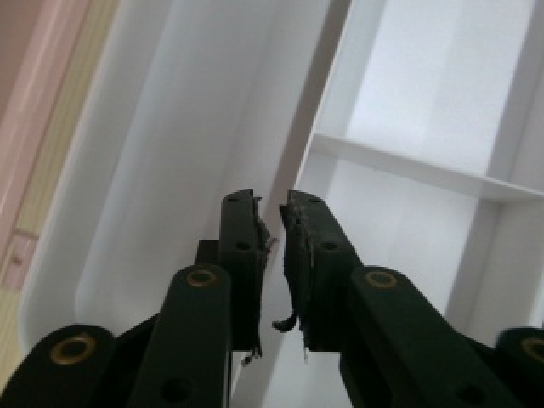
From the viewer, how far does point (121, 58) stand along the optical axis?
0.442 feet

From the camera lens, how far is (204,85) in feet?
0.505

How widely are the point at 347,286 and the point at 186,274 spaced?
3.2 centimetres

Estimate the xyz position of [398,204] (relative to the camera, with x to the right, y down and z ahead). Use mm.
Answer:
(48, 0, 145)

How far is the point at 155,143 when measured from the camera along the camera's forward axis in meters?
0.152

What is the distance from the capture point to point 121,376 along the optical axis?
0.057 meters

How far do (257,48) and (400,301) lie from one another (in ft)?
0.408

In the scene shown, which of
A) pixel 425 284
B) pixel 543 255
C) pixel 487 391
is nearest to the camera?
pixel 487 391

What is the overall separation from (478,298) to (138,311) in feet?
0.425

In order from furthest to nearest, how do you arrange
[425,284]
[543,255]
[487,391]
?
[425,284]
[543,255]
[487,391]

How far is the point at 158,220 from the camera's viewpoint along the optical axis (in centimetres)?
15.0

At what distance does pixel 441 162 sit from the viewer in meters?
0.145

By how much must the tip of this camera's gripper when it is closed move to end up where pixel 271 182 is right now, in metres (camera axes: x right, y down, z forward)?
(0.000, -0.016, 0.036)

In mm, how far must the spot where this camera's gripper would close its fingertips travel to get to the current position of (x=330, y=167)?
47

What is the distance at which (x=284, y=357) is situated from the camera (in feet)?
0.479

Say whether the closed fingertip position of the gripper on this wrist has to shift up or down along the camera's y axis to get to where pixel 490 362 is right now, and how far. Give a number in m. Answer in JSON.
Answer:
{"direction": "down", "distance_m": 0.018}

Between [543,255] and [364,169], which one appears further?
[364,169]

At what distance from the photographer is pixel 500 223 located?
14.0 cm

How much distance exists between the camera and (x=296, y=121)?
15.1cm

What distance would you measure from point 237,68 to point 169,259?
8.4 centimetres

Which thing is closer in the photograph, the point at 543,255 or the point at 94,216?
the point at 543,255

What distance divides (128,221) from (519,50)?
167 millimetres

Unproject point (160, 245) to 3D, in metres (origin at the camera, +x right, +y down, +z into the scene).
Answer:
(-0.046, 0.017, 0.149)

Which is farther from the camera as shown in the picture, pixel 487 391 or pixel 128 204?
pixel 128 204

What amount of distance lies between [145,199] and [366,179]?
0.295ft

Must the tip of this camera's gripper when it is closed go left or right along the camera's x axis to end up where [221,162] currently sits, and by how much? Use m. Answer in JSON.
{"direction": "left", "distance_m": 0.020}

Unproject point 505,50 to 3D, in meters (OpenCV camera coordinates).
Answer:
(0.089, -0.059, 0.148)
